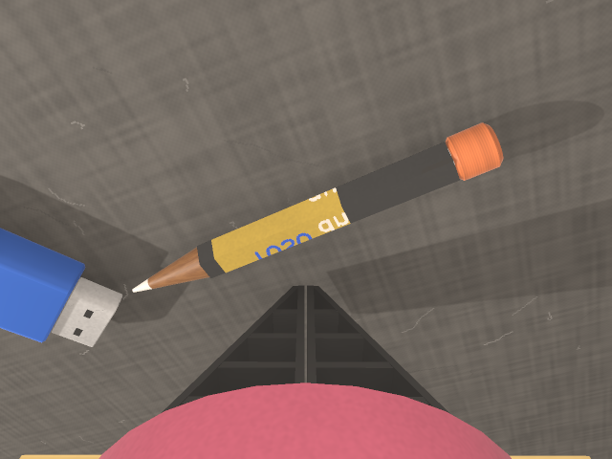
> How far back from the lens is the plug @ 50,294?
110mm
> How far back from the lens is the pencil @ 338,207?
98mm
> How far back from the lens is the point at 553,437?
172mm
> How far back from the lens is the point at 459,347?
140mm
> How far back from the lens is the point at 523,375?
149mm
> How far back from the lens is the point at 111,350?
138mm
